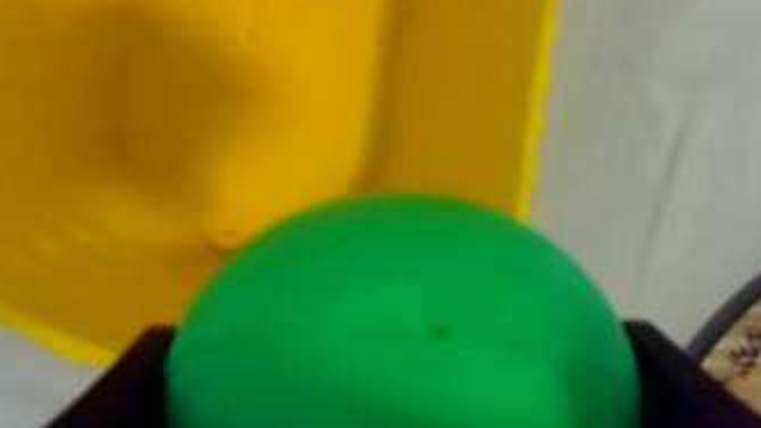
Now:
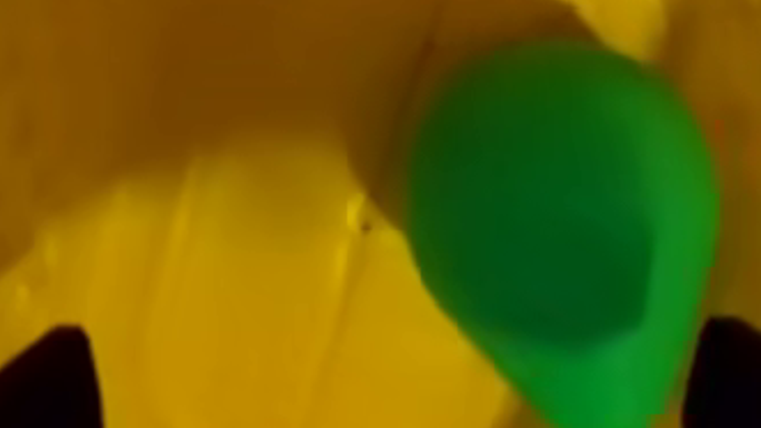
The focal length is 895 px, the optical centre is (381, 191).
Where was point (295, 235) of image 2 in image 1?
[212, 42]
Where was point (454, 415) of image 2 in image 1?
[329, 155]
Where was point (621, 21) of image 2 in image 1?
out of view
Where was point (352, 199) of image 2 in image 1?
[242, 16]
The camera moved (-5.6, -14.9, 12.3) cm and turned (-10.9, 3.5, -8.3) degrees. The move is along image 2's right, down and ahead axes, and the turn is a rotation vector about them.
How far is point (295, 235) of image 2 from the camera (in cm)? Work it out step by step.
Match in image 1: (212, 42)
Lens distortion: small
With the camera's turn undone = (212, 42) rotated by (10.9, -3.5, 8.3) degrees = (182, -173)
Disparity in y = -173 − 235 = -408 px
Pixels from centre = -173 − 191 = -364 px
Depth = (focal length × move down − pixels from centre × move ahead) ÷ disparity = (895 × (-14.9) − (-364) × 12.3) ÷ (-408) = (-13335.5 − (-4477.2)) ÷ (-408) = -8858.3 ÷ (-408) = 21.7 cm
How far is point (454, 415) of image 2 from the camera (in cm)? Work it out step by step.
Match in image 1: (329, 155)
Lens distortion: small
With the camera's turn undone = (329, 155) rotated by (10.9, -3.5, 8.3) degrees = (290, -31)
Disparity in y = -31 − 415 = -446 px
Pixels from centre = -31 − 191 = -222 px
Depth = (focal length × move down − pixels from centre × move ahead) ÷ disparity = (895 × (-14.9) − (-222) × 12.3) ÷ (-446) = (-13335.5 − (-2730.6)) ÷ (-446) = -10604.9 ÷ (-446) = 23.8 cm
